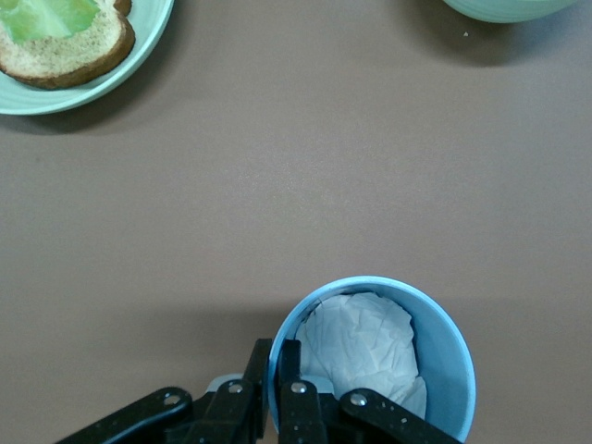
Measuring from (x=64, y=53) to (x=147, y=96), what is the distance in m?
0.056

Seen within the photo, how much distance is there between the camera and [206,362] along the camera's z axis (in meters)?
0.237

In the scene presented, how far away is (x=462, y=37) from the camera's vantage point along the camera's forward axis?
24.5 cm

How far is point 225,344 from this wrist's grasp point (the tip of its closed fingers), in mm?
85

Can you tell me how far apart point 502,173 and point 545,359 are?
0.125 meters

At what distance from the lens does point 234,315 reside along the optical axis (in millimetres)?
239

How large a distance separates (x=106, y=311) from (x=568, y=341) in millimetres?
307

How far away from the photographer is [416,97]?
244mm

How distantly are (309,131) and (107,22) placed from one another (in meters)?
0.150

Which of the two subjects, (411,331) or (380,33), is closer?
(411,331)

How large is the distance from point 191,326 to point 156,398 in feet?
0.435

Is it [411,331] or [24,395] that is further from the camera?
[24,395]

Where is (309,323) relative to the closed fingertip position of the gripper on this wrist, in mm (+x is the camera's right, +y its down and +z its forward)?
(15, -17, 3)

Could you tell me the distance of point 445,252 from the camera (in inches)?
9.35

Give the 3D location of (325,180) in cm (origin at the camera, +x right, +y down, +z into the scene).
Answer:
(1.8, -3.0, 24.3)

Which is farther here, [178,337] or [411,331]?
[178,337]

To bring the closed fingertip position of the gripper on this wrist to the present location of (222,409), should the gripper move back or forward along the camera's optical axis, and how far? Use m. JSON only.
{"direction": "back", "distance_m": 0.059}

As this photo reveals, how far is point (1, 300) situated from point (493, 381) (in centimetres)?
33.5

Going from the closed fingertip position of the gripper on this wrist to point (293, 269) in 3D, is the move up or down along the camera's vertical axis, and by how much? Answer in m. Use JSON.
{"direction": "up", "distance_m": 0.033}

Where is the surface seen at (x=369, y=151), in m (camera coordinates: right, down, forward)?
(0.048, -0.051, 0.243)

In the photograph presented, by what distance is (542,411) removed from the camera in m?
0.230

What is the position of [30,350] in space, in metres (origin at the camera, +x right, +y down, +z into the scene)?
(-0.183, 0.084, 0.241)

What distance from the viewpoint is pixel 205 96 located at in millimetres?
248

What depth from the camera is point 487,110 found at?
0.794ft

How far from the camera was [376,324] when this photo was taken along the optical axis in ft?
0.534
